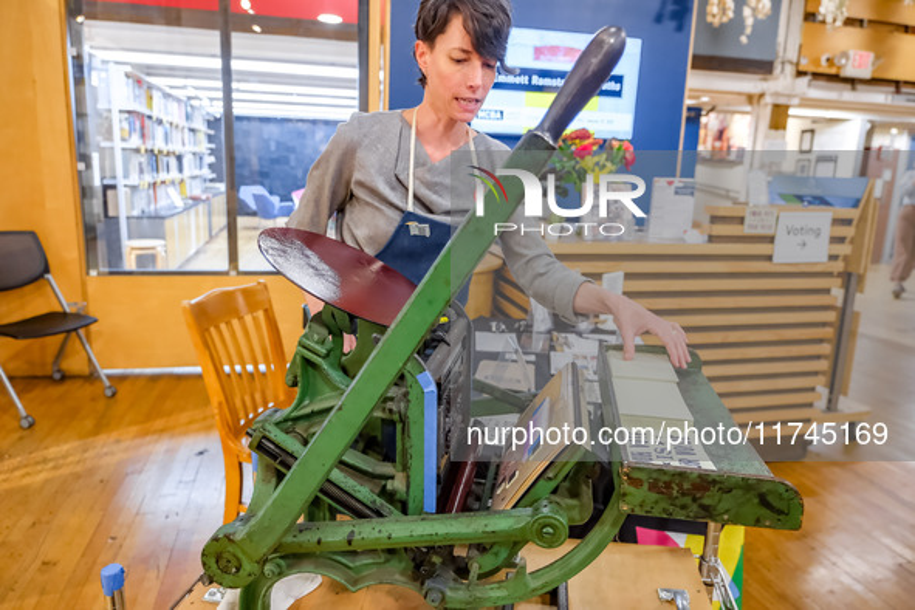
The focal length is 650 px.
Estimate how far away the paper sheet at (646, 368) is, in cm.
88.3
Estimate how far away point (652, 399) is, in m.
0.84
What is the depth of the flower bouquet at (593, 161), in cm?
227.5
